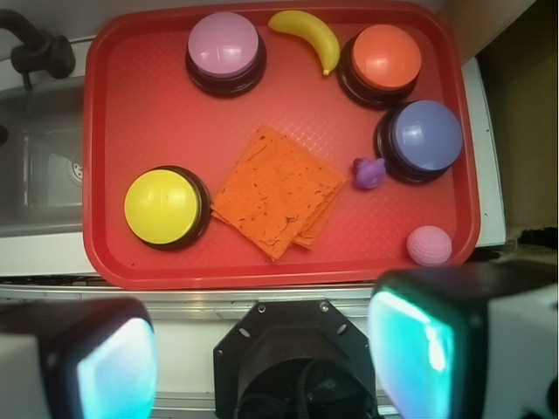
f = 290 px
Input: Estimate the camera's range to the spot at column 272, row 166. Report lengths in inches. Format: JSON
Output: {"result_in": 11}
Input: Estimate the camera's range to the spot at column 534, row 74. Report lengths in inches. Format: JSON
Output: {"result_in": 10}
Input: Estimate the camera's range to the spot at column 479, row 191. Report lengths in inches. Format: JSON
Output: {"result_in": 12}
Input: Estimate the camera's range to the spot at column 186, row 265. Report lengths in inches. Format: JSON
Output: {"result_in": 12}
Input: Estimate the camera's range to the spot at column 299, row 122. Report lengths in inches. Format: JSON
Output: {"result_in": 12}
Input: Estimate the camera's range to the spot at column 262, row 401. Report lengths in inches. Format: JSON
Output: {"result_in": 8}
